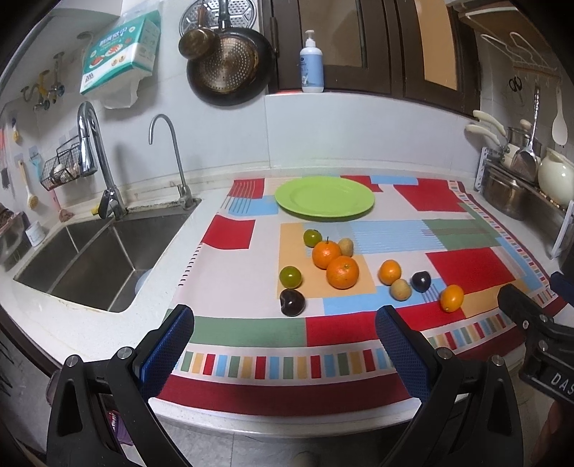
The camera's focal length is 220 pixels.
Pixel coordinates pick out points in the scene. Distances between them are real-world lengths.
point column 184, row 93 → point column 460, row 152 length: 84.6 cm.
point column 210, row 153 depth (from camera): 55.4 cm.
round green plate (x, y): column 325, row 197
